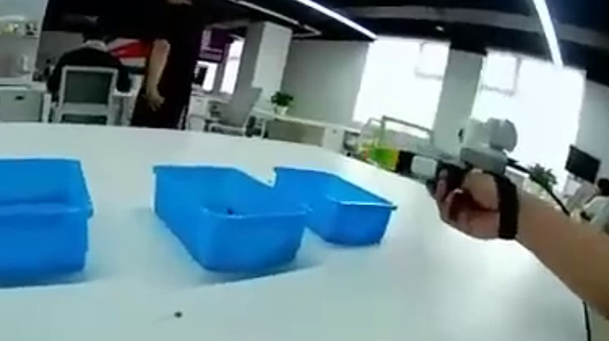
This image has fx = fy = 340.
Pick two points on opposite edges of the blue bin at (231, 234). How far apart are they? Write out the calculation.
Actual size ~ 15.1 cm
Opposite edges: (163, 219), (304, 219)
Apparent size = 304 - 163 = 141 px
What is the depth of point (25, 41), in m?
2.622
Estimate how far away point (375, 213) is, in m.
0.441
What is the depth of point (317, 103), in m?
5.211
